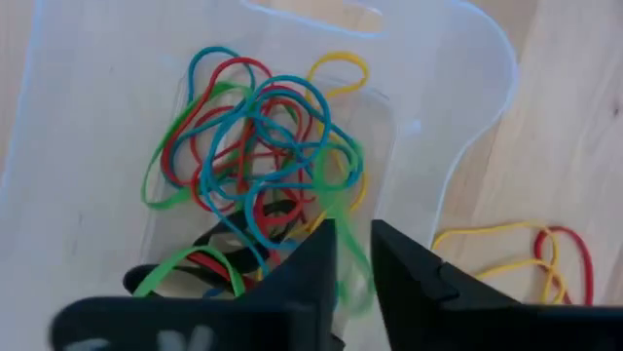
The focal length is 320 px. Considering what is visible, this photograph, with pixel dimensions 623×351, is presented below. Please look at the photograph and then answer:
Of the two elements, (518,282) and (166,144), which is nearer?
(166,144)

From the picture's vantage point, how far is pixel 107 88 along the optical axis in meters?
0.165

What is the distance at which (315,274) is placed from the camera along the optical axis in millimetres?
67

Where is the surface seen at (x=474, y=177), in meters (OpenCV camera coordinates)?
(0.092, -0.001, 0.179)

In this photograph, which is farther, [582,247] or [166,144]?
[582,247]

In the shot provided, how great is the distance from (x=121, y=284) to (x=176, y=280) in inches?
1.73

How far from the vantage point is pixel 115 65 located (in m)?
0.165

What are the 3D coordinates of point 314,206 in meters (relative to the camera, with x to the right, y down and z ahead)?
(0.000, 0.014, 0.163)

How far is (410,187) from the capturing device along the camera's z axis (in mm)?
178

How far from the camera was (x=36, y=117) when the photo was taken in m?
0.164

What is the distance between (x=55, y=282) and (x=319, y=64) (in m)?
0.185

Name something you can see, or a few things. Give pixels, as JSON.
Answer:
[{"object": "clear bin", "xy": [88, 107]}, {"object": "blurred green band", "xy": [343, 211]}]

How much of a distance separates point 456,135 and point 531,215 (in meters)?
0.066

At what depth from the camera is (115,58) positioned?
0.541 ft

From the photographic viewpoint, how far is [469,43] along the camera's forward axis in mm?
175

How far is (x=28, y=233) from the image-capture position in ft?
0.547

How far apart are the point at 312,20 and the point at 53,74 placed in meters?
0.140

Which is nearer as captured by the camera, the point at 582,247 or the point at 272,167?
the point at 272,167
